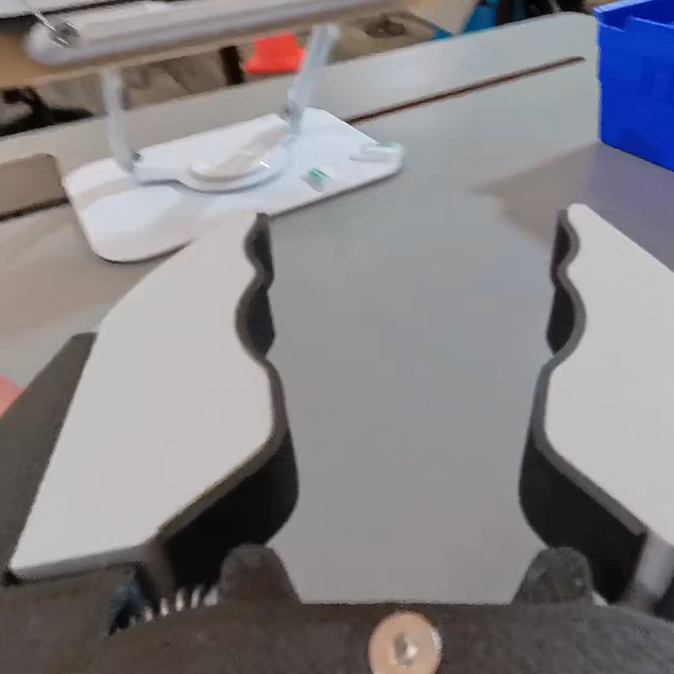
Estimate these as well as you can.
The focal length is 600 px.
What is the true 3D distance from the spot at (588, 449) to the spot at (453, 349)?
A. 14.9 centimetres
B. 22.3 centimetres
B
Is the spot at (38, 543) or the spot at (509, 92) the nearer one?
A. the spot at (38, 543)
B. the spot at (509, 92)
A
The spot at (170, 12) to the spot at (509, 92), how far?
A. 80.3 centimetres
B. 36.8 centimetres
B
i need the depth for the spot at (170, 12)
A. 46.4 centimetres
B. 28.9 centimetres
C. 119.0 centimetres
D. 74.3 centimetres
B
